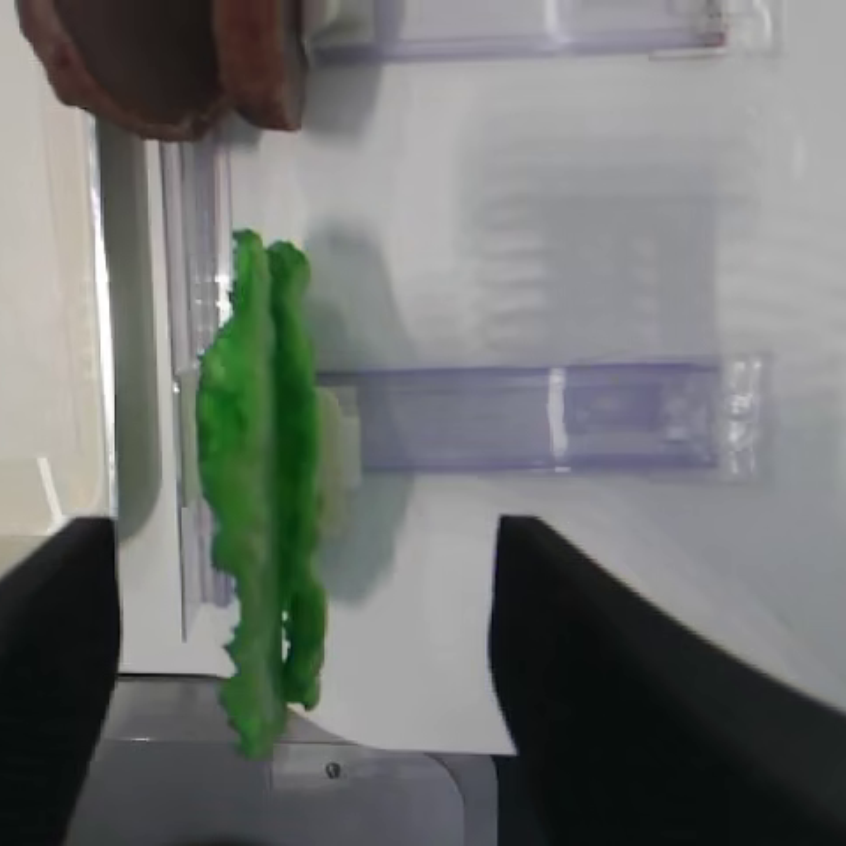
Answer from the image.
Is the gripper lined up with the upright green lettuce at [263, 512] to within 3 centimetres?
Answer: Yes.
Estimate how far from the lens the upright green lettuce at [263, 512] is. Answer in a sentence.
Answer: Its depth is about 16.1 centimetres.
